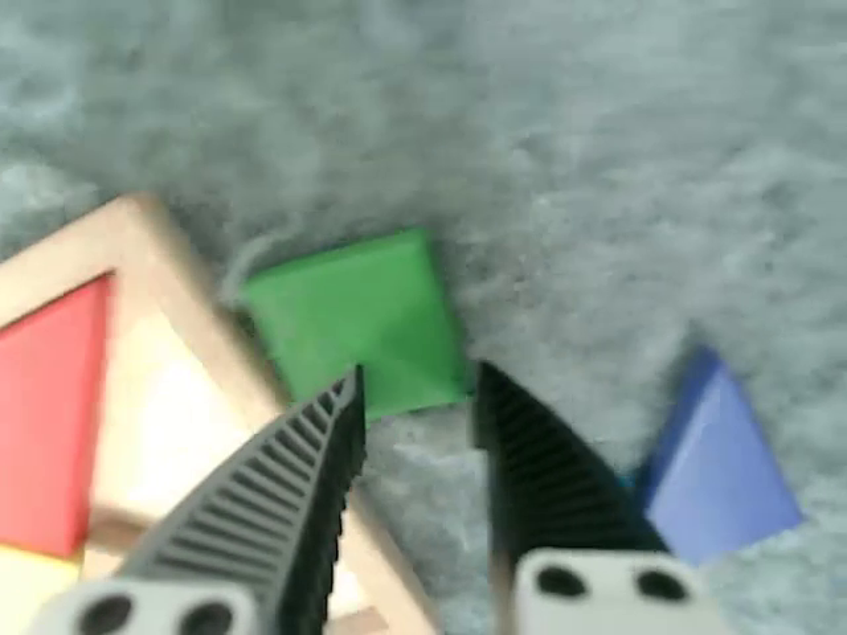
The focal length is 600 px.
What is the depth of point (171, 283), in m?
0.11
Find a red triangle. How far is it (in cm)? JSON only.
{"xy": [50, 349], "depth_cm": 11.4}
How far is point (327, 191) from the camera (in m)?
0.11
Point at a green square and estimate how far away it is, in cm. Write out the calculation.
Pixel: (365, 303)
Edge pixels: (272, 357), (449, 311)
Apparent span = sqrt((449 - 272)^2 + (357 - 311)^2) = 183 px
Actual span ≈ 3.6 cm
Depth = focal length * actual span / apparent span = 600 * 3.6 / 183 = 11.8 cm
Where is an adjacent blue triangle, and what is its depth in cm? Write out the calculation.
Pixel: (716, 492)
Edge pixels: (644, 487), (761, 431)
Apparent span = sqrt((761 - 644)^2 + (487 - 431)^2) = 130 px
Actual span ≈ 2.6 cm
Depth = focal length * actual span / apparent span = 600 * 2.6 / 130 = 12.0 cm
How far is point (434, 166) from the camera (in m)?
0.11
